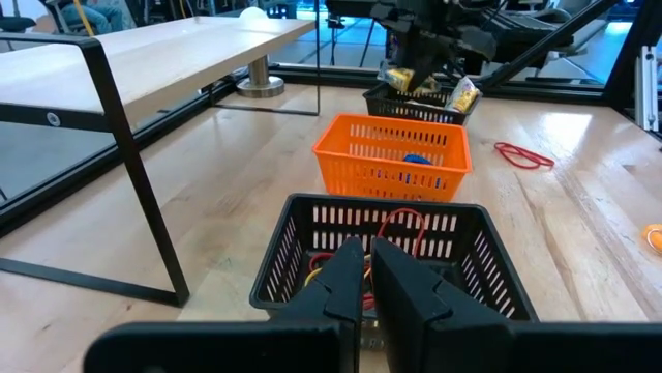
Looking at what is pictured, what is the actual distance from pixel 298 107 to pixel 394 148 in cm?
26.4

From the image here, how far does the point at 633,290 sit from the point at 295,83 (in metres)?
0.661

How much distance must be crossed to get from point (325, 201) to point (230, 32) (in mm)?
260

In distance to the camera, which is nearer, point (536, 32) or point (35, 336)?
point (35, 336)

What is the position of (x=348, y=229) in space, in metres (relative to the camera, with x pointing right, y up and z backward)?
(0.012, -0.033, -0.281)

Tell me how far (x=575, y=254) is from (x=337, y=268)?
0.308 metres

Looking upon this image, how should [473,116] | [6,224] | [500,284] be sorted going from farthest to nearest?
[473,116] > [6,224] > [500,284]

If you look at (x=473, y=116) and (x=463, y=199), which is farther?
(x=473, y=116)

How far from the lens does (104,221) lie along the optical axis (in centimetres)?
33.5

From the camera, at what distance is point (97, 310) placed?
0.247 m

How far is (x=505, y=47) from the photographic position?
0.827 metres

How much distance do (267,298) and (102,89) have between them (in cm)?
14.3

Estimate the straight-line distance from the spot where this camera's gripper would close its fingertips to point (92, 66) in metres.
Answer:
0.154

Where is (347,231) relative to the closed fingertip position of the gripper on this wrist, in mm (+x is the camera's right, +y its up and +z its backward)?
(1, -16, -172)

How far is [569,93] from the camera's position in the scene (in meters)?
0.643

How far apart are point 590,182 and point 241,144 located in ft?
1.488

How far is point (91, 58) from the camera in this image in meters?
0.155

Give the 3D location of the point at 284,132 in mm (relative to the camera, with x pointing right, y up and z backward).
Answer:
(-76, 90, -521)

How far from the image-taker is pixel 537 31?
0.758 metres

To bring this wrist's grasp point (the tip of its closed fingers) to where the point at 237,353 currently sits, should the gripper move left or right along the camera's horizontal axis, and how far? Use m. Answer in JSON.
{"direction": "left", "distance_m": 0.020}

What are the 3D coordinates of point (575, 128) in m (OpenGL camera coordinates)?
(0.395, 0.099, -0.541)

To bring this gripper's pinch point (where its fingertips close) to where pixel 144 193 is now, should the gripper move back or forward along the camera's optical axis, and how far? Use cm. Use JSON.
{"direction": "forward", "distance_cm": 8.6}

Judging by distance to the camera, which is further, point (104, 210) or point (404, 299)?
point (104, 210)

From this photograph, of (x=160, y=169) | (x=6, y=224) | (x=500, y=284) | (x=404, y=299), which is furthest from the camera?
(x=160, y=169)

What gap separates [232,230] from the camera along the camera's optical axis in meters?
0.325

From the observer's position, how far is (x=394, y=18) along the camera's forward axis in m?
0.475

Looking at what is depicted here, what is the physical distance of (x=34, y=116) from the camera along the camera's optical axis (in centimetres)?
18.0
